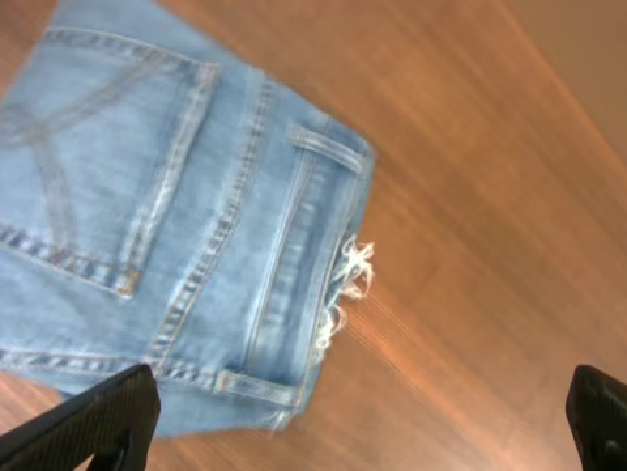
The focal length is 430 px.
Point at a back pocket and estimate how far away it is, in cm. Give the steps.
Position in the image: (62, 194)
Endpoints: (35, 259), (126, 37)
Apparent size = √((126 - 35)² + (259 - 37)²) = 240 px
True size ≈ 13.5 cm
Depth = focal length · true size / apparent size = 430 · 13.5 / 240 = 24.2 cm
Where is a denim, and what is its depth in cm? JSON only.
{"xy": [161, 190], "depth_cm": 24.5}
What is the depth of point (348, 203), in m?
0.284
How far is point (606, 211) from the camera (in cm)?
48.9
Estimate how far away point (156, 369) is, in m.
0.238
